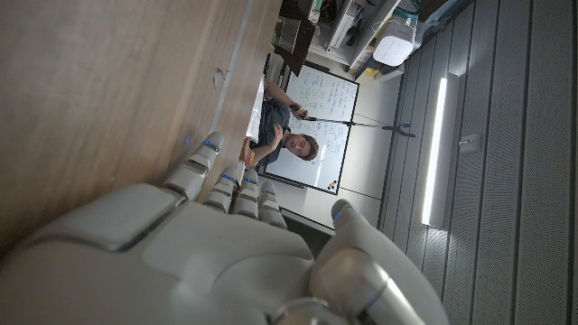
depth margin pixel (369, 87) over pixel (505, 119) (m)	1.2
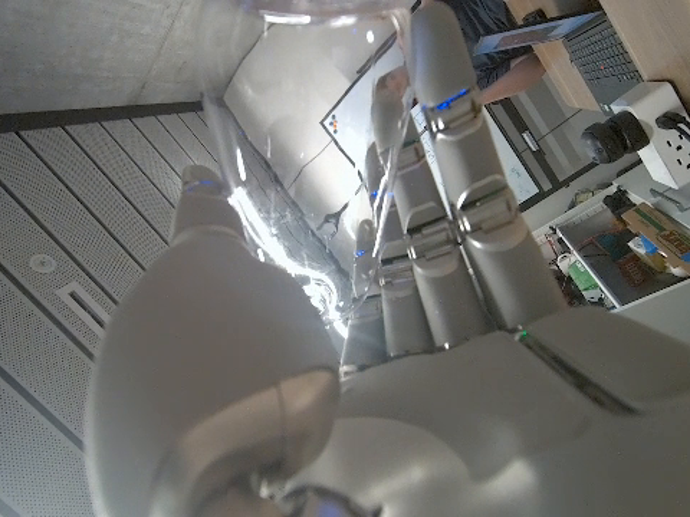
depth margin pixel (69, 318) over pixel (10, 392) (m)	0.2
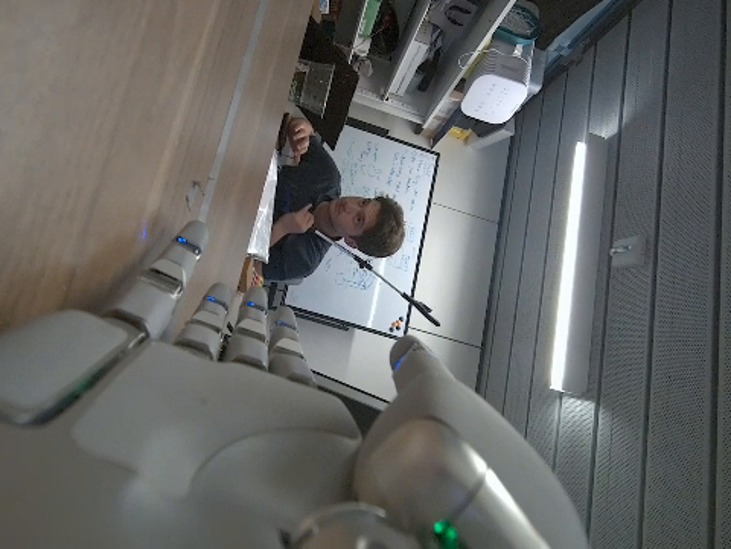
depth margin pixel (494, 215) over pixel (580, 244) (m)	0.9
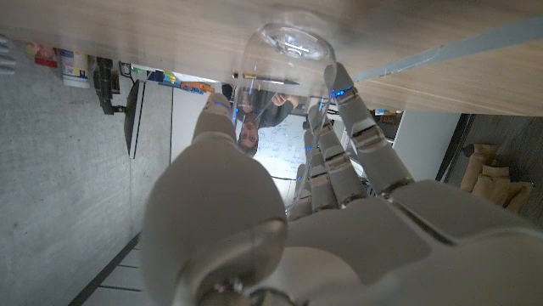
depth margin pixel (116, 253) over pixel (483, 186) (m)	0.7
